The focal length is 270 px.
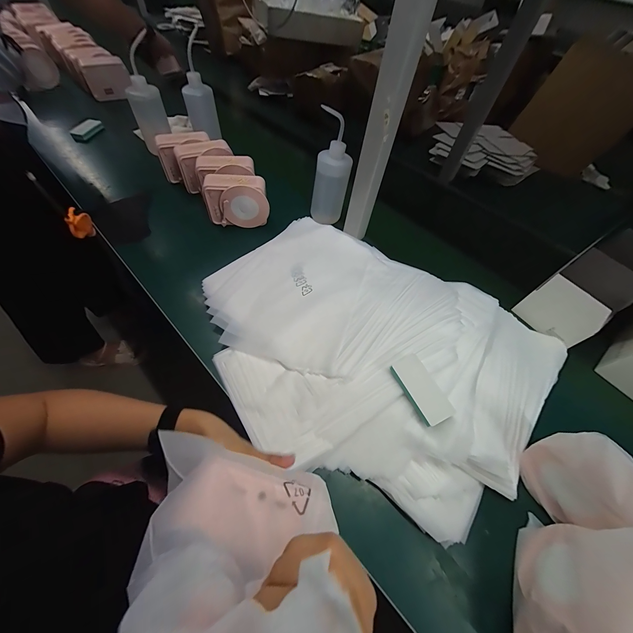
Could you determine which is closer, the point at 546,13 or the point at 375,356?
the point at 375,356

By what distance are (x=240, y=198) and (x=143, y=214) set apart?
24.9cm

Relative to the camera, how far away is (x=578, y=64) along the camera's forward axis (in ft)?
3.490

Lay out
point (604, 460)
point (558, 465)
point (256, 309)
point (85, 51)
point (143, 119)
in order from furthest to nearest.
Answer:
point (85, 51)
point (143, 119)
point (256, 309)
point (558, 465)
point (604, 460)

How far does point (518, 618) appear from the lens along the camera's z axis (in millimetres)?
289

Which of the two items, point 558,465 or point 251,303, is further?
point 251,303

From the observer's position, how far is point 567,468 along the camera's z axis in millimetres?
329

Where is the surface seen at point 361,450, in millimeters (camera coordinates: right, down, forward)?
(61, 181, 361)

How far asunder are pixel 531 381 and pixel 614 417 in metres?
0.260

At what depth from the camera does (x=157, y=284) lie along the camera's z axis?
2.251 feet

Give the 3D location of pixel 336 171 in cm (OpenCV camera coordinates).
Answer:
(4.1, -30.2, 55.7)

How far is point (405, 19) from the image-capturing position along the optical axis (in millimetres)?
337

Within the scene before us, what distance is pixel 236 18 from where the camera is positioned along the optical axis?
3.591ft

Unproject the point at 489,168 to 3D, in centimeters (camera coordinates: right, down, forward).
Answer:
(53.9, -46.1, 83.4)

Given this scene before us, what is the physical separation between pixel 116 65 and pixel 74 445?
1.087 m

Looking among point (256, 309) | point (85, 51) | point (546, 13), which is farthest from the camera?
point (546, 13)

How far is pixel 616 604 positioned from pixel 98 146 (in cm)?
137.2

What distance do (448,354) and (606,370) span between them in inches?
13.64

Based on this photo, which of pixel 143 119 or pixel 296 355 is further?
pixel 143 119

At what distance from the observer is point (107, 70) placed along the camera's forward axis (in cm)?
81.3

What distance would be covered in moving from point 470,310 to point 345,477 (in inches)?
13.21

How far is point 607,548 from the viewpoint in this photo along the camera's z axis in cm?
26.4

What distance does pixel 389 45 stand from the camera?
0.358m
